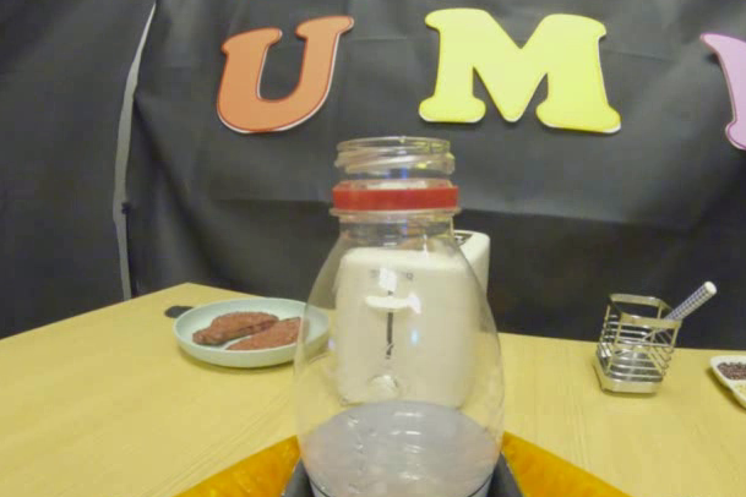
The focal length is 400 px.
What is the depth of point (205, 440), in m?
0.272
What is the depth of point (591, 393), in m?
0.336
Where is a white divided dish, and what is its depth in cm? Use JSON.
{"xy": [286, 309], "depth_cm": 53.0}
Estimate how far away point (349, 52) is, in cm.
65.2
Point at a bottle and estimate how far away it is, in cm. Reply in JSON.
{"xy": [401, 380], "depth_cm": 9.3}
